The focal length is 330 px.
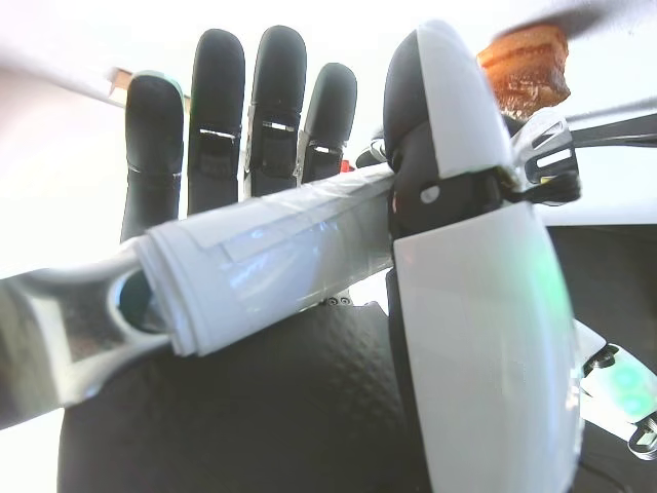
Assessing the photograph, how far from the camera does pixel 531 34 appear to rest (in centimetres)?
15.9

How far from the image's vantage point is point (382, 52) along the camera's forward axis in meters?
0.20

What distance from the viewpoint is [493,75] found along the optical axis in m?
0.17

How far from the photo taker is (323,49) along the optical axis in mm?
203

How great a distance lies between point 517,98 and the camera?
0.549 feet

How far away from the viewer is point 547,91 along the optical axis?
160 mm

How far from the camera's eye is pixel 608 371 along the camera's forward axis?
213mm

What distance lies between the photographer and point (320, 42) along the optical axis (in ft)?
0.65

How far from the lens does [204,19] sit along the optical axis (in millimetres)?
186
